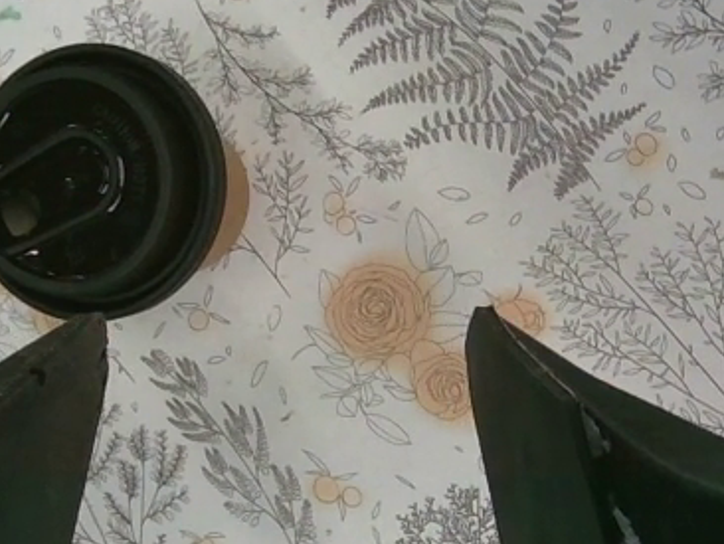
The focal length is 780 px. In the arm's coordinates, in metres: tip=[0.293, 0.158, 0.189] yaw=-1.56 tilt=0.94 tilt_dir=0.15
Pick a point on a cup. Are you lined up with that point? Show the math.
Cup: at (101, 184)
Spot straight below the gripper: (372, 300)
Gap right in the image ≈ -0.072 m
Gap up in the image ≈ 0.039 m
Image right, in the arm's axes = (cos(yaw), sin(yaw)) = (cos(-1.56), sin(-1.56)) = (0.011, -1.000)
Image up, in the arm's axes = (-sin(yaw), cos(yaw)) = (1.000, 0.011)
Move = gap right × image right + gap up × image up = -0.072 × (0.011, -1.000) + 0.039 × (1.000, 0.011) = (0.038, 0.072) m
Goal = tip + move = (0.293, 0.158) + (0.038, 0.072) = (0.331, 0.230) m
Distance to move = √(0.038² + 0.072²) = 0.081 m
Lined up (within 0.02 m)? 0.081 ≥ 0.02, so no
